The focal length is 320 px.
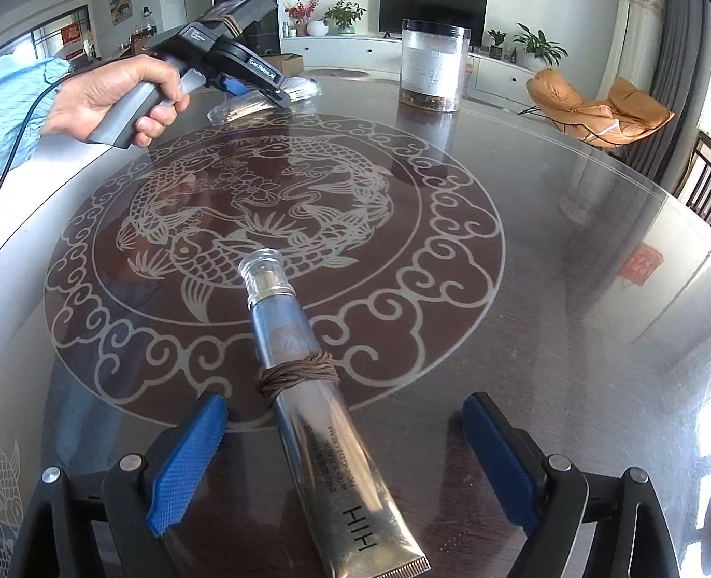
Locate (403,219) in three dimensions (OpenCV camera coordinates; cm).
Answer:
(2.8, -4.0, 18.0)

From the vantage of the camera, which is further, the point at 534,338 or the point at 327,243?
the point at 327,243

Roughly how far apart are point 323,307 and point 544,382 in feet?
0.336

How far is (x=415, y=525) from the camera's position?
0.082 m

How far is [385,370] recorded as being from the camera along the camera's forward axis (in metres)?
0.119

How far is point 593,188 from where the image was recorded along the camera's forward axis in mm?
240

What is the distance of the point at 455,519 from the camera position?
3.24 inches

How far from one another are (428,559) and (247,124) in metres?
0.359

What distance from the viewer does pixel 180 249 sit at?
16.1 centimetres

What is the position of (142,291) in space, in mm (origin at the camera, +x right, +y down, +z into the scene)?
(-111, 0, 141)

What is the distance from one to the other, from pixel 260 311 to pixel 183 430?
0.167ft

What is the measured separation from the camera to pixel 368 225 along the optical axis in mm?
176

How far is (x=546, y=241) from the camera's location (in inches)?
6.97

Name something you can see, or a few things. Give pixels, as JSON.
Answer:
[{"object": "brown string", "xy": [299, 376]}, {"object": "clear cap", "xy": [266, 275]}]

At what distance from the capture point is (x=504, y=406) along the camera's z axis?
0.109 m

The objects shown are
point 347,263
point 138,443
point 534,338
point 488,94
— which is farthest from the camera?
point 488,94

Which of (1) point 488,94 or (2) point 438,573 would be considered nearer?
(2) point 438,573

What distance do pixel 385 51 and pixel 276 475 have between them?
108.91 inches
